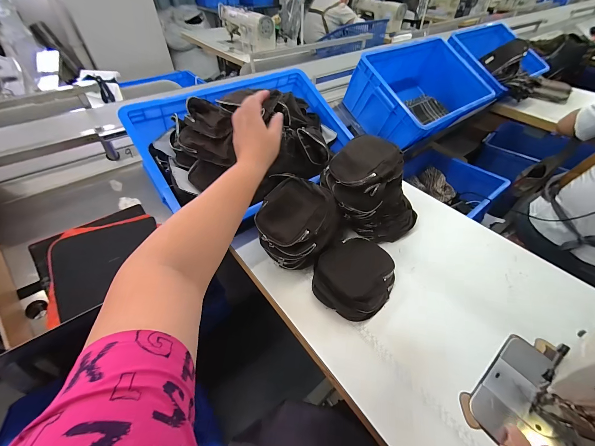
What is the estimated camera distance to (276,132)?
43.6cm

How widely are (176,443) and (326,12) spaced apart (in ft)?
9.54

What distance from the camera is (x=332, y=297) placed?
47.7 centimetres

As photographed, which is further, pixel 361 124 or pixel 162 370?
pixel 361 124

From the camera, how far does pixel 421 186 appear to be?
1079 mm

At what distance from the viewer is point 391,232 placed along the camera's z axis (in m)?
0.60

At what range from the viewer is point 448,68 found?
1117 millimetres

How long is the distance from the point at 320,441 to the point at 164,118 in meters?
0.78

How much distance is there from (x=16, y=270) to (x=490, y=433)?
3.139 feet

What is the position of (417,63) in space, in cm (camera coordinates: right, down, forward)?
(54.6, -72.4, 116.3)

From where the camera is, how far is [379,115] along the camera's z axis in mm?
953

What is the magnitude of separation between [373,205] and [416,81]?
100.8 centimetres

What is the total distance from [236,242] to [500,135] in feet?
6.01

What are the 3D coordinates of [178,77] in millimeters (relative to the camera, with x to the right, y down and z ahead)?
(-797, -979, 1729)

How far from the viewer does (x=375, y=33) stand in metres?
1.92

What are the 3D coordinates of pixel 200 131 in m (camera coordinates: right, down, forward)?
(-0.225, -0.213, 0.598)

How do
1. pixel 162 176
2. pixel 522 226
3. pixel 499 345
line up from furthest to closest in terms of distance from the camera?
pixel 522 226 → pixel 162 176 → pixel 499 345

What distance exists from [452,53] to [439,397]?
1273 mm

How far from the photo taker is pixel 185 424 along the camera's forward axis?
0.625 feet

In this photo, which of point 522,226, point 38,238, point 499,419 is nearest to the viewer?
point 499,419

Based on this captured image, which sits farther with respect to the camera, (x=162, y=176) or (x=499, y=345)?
(x=162, y=176)

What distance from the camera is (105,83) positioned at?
4.144 ft
